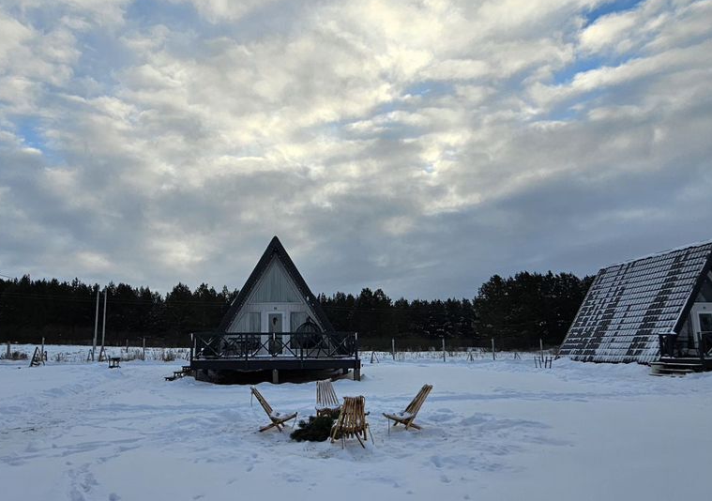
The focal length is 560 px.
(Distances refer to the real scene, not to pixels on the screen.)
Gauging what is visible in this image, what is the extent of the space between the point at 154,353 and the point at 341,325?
29.0 m

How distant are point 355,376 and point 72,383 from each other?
405 inches

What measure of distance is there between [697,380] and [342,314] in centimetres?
5236

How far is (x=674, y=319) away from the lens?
22833mm

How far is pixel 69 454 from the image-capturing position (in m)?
8.07

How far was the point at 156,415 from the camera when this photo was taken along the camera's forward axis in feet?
39.7

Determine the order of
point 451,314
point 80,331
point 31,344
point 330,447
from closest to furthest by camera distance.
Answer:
point 330,447
point 31,344
point 80,331
point 451,314

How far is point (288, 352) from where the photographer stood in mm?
21484

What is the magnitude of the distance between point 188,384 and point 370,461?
43.9 ft

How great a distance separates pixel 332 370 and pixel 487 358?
1787 cm

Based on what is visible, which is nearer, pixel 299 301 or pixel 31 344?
pixel 299 301

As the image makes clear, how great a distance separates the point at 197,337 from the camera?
2010 cm

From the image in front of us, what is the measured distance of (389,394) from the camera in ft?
51.3

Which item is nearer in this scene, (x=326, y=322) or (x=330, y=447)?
(x=330, y=447)

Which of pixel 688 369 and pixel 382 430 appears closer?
pixel 382 430

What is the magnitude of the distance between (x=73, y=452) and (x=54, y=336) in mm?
50029

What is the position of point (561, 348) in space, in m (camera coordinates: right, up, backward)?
(10.27, -5.02, -30.04)

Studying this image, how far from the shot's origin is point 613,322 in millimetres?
27045

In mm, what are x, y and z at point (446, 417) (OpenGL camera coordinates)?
(1702, -3253, -11134)

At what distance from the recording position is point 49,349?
4066 cm

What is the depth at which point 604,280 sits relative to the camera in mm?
31113

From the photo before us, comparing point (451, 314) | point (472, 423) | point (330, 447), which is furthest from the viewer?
point (451, 314)

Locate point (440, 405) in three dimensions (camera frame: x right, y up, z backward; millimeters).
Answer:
(1831, -3505, -12916)
